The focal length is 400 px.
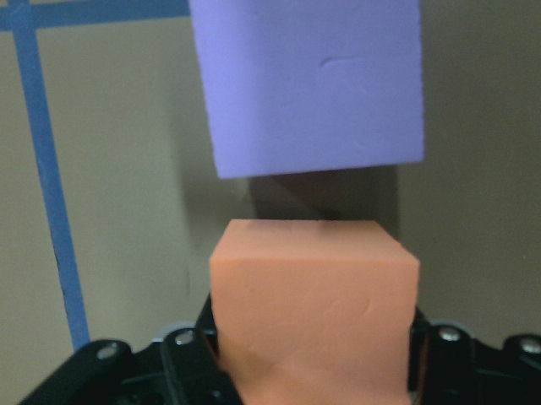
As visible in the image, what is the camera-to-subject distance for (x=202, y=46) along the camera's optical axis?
110 millimetres

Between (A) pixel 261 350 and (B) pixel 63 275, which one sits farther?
(B) pixel 63 275

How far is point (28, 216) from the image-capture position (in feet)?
0.621

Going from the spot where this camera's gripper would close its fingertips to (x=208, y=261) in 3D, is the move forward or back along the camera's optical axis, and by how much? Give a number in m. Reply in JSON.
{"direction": "forward", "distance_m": 0.031}

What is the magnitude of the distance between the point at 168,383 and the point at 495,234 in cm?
16.0

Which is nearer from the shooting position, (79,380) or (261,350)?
(79,380)

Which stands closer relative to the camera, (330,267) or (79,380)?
(79,380)

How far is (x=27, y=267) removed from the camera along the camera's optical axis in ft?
0.641

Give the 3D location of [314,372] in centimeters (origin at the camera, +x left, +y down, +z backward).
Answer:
(-1.2, 5.5, -12.7)

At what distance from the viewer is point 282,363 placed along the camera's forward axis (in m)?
0.127

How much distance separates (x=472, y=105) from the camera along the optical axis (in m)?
0.170

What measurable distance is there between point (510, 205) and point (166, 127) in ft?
0.521

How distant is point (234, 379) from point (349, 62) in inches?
4.11

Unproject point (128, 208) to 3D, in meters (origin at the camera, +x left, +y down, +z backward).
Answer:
(0.070, 0.004, -0.186)

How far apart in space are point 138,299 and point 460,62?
18.5cm

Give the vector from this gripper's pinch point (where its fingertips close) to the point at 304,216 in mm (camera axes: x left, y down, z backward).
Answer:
(-1, -32, -25)

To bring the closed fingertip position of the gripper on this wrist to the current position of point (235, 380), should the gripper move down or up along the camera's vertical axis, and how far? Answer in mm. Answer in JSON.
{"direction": "down", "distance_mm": 20}

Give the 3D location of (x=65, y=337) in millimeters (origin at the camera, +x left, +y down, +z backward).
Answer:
(109, 71, -203)

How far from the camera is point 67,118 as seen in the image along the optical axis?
178 millimetres

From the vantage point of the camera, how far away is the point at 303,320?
0.409 ft

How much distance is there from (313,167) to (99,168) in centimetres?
11.4

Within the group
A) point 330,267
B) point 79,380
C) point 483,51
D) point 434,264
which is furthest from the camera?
point 434,264

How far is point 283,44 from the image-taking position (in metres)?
0.109

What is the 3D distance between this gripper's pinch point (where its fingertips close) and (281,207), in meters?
0.044

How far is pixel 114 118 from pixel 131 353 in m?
0.112

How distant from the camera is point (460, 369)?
101mm

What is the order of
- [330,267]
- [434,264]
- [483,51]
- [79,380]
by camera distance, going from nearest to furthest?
1. [79,380]
2. [330,267]
3. [483,51]
4. [434,264]
